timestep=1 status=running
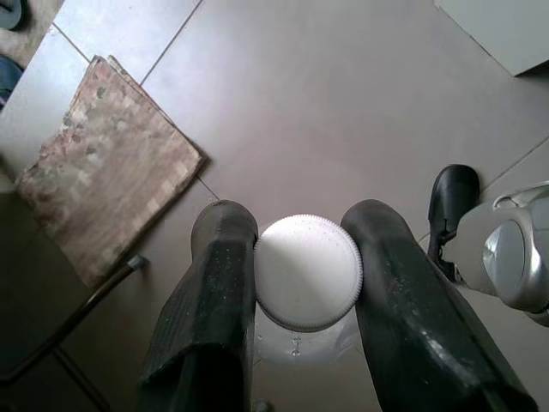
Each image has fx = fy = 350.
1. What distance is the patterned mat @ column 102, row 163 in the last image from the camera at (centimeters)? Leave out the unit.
74
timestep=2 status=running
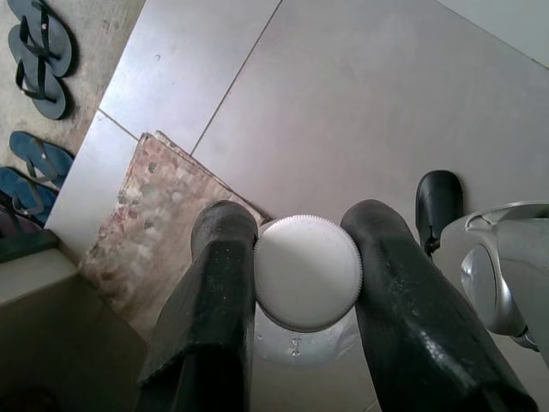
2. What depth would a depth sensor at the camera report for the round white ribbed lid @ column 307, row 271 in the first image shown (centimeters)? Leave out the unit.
8
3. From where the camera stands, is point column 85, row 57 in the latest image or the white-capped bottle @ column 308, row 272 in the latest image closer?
white-capped bottle @ column 308, row 272 in the latest image
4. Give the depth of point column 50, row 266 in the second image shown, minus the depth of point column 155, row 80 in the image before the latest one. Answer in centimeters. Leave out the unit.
11
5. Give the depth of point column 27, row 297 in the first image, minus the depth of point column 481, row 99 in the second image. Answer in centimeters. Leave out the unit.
33
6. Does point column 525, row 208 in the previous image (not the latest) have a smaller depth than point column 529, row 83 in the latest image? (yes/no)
Yes
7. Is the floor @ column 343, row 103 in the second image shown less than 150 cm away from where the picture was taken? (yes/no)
Yes
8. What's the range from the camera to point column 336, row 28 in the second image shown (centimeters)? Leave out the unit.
59
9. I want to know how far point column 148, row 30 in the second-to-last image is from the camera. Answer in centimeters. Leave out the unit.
67
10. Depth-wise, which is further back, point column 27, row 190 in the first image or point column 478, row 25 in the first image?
point column 27, row 190 in the first image
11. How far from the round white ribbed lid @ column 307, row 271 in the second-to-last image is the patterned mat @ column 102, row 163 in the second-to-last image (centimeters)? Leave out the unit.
78
